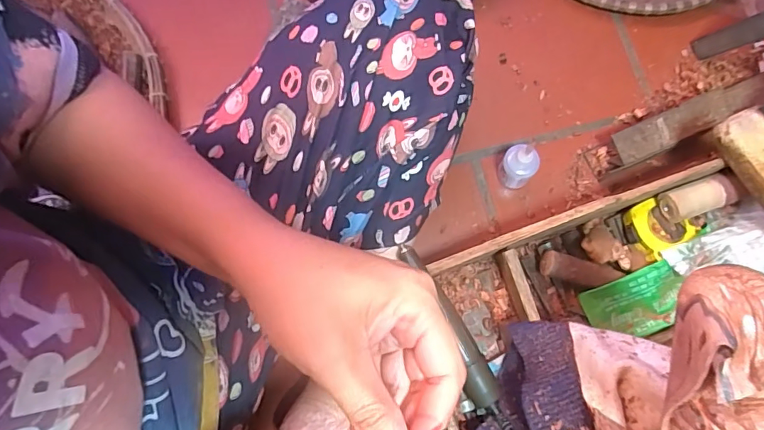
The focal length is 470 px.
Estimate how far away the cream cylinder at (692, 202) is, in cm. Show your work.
Edges: (660, 214), (734, 185)
Physical span ≈ 7.3 cm
Span in the image = √((734 - 660)² + (214 - 185)²) = 79 px
Depth = focal length · physical span / span in the image = 470 · 7.3 / 79 = 43.4 cm
